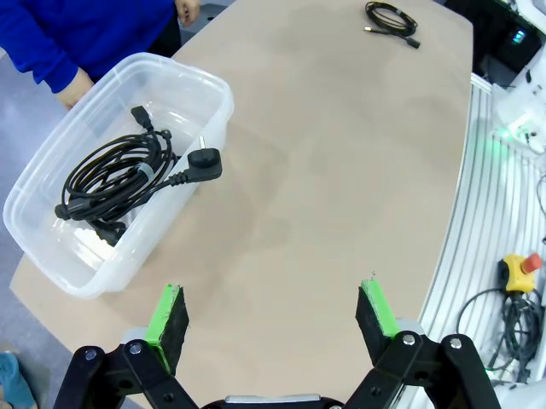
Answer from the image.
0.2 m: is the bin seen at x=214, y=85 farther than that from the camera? Yes.
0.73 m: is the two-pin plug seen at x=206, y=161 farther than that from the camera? No.
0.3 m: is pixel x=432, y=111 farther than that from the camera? Yes.
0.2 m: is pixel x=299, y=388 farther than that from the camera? Yes.
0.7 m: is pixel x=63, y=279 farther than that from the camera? No.
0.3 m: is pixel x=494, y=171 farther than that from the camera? Yes.
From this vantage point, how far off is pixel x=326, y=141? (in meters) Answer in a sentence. It's 0.491 m away.
